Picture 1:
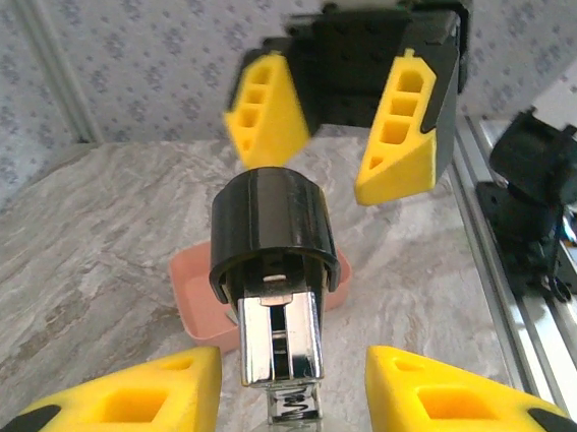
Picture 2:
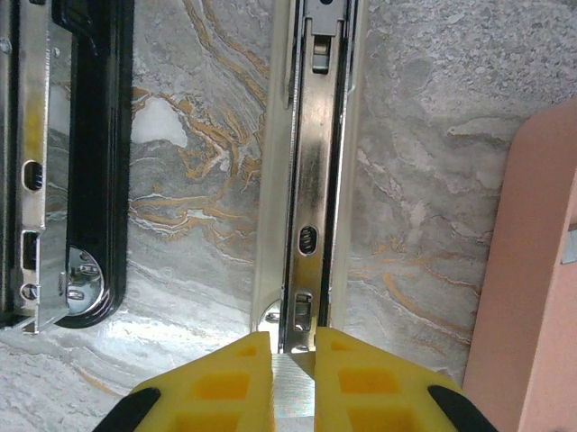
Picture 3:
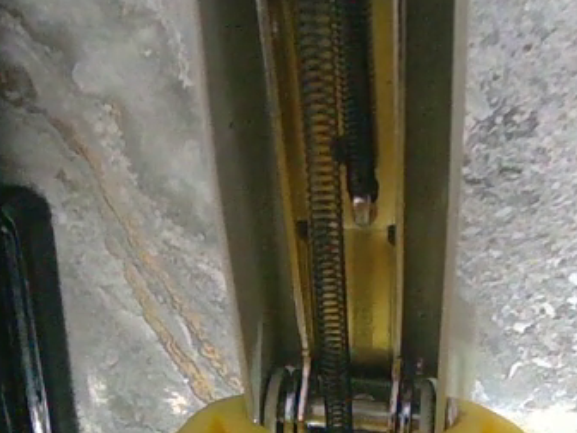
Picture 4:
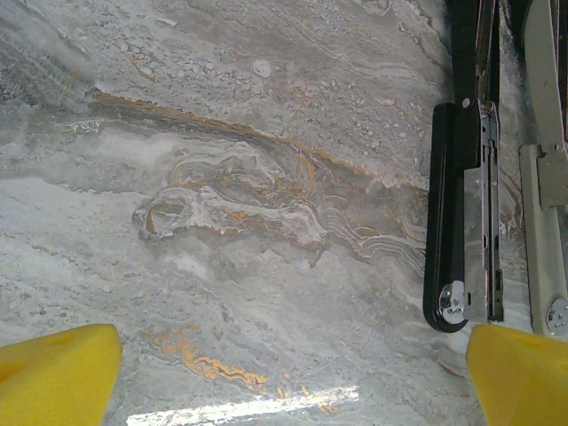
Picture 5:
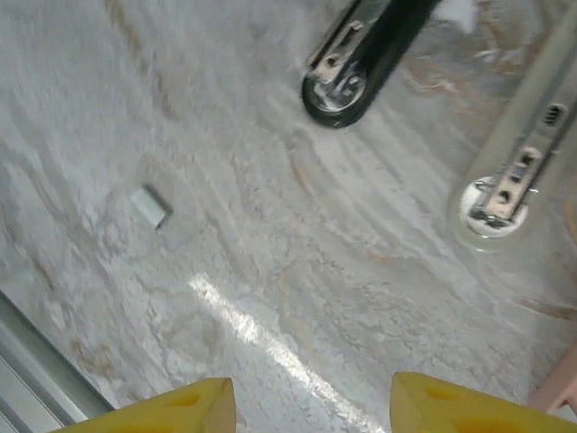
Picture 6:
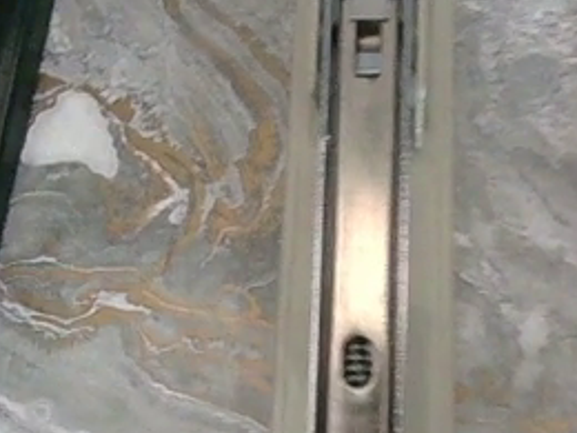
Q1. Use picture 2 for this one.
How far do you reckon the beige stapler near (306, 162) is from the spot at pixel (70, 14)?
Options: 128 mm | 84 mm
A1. 84 mm

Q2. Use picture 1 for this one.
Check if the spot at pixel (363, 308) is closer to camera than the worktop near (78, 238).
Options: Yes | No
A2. Yes

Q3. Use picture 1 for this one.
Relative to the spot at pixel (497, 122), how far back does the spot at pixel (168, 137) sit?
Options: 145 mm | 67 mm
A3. 145 mm

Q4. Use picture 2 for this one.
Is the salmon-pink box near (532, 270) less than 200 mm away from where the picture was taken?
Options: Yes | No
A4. Yes

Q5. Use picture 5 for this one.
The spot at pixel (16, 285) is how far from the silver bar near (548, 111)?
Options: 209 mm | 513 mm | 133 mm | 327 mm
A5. 327 mm

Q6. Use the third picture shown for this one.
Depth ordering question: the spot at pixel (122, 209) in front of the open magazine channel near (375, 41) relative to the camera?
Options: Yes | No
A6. No

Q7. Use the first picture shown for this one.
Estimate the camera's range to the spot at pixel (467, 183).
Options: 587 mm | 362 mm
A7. 587 mm

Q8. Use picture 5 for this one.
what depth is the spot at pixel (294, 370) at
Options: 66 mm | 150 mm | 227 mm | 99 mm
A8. 227 mm

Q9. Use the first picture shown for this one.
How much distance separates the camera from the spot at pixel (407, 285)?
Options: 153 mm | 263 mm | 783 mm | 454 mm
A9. 454 mm

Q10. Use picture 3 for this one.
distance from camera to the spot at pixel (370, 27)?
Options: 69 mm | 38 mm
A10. 69 mm

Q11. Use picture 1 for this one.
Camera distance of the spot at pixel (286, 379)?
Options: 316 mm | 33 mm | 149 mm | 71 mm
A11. 71 mm

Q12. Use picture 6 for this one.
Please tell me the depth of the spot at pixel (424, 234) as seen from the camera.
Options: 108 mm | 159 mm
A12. 159 mm

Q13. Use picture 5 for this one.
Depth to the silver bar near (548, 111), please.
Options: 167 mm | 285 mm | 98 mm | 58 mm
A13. 167 mm

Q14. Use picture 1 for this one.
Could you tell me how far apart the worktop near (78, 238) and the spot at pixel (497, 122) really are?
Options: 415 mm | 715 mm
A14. 715 mm

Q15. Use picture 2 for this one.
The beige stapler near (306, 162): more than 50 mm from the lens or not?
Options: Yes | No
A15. Yes

